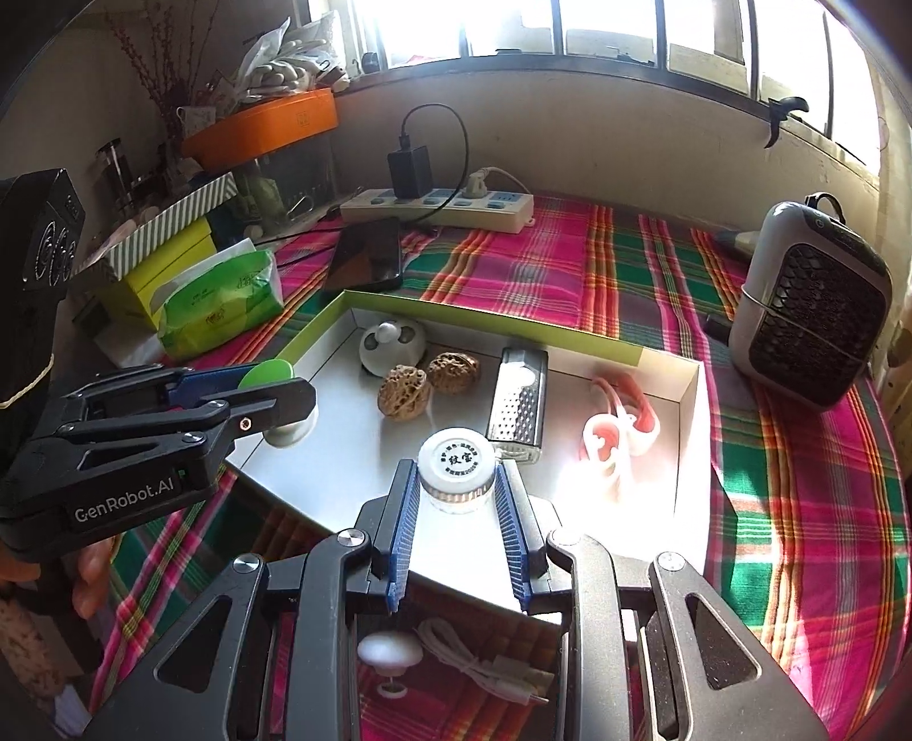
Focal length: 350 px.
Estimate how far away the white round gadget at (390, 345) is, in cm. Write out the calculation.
Physical size ≈ 4.5 cm
Endpoints: (359, 357), (425, 333)
Apparent size = √((425 - 359)² + (357 - 333)²) = 70 px
Depth = focal length · physical size / apparent size = 350 · 4.5 / 70 = 22.5 cm
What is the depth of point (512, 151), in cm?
42.3
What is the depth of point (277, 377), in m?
0.147
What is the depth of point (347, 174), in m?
0.529
